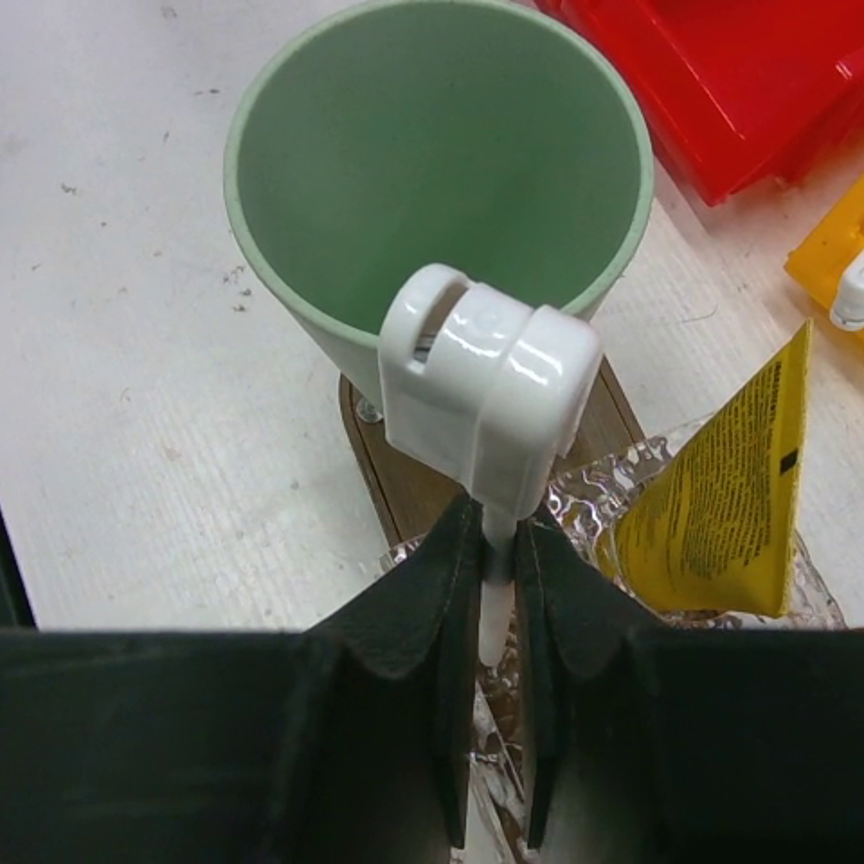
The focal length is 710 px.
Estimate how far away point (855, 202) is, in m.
0.26
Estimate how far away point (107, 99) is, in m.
0.33
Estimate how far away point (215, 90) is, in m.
0.33
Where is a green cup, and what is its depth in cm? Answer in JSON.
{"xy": [456, 134], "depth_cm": 18.6}
